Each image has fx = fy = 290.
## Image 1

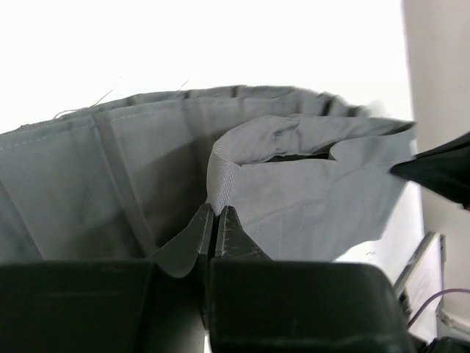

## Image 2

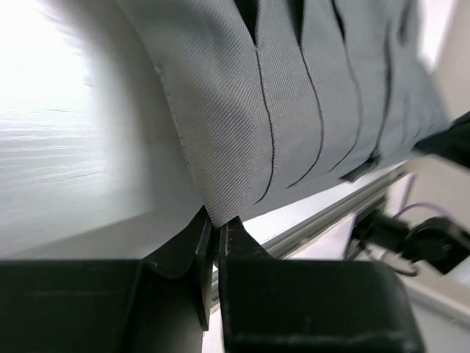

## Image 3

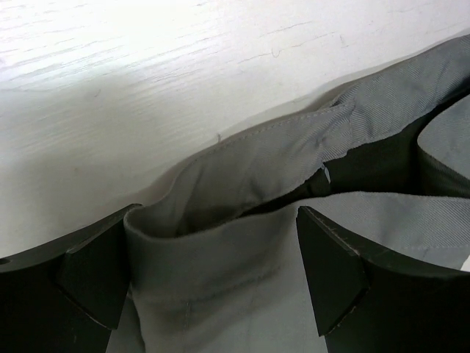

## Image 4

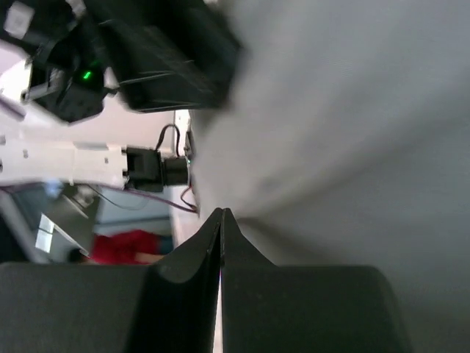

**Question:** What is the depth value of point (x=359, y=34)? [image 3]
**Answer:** 17.6 centimeters.

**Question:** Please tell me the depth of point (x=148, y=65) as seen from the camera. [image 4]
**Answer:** 20.1 centimeters.

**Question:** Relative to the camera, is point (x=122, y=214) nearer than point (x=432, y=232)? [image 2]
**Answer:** Yes.

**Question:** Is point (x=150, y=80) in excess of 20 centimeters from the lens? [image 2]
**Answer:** No.

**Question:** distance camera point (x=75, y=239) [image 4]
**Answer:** 89.3 centimeters.

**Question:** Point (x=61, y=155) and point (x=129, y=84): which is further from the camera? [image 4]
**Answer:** Point (x=61, y=155).

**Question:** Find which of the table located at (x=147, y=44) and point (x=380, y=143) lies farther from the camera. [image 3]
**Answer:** Point (x=380, y=143).

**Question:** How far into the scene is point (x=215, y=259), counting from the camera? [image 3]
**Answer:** 14.4 centimeters.

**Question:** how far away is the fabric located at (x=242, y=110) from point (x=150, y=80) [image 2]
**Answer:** 5.1 centimeters.

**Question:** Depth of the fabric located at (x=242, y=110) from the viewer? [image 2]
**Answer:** 11.1 centimeters.

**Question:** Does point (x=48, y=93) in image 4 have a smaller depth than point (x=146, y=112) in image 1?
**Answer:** No.

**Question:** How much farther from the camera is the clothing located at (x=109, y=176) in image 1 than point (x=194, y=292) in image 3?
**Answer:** 5.2 centimeters.

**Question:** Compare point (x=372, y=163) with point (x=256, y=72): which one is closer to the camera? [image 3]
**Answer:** Point (x=256, y=72).

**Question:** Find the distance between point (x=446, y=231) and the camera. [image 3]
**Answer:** 17.8 centimeters.

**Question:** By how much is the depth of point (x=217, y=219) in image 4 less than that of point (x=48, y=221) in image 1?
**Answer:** 5.5 centimeters.

